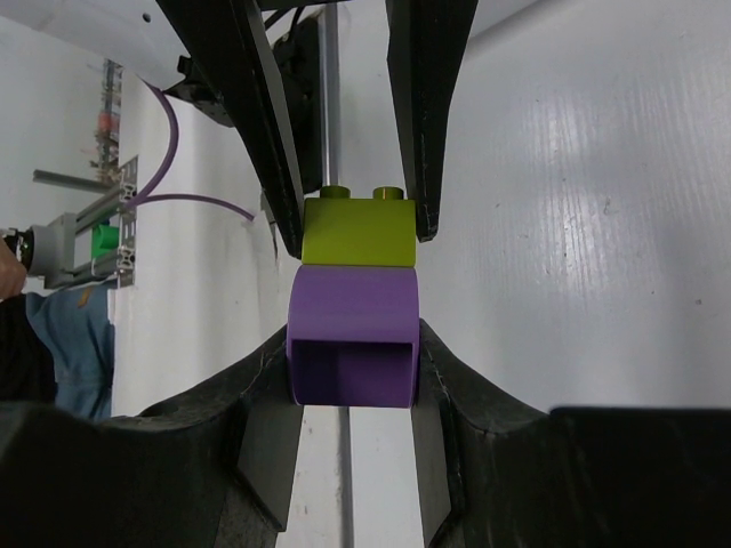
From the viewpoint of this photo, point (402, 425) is 37.9 cm away.
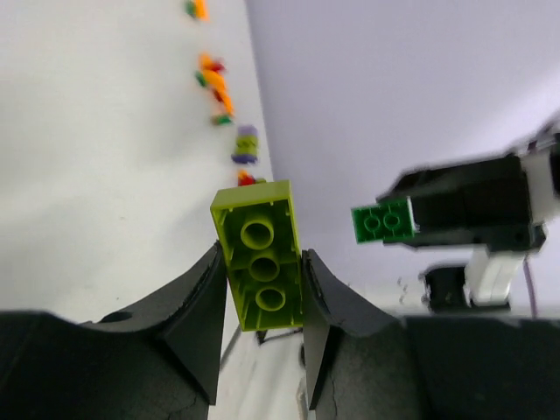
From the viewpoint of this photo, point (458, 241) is 30.4 cm away.
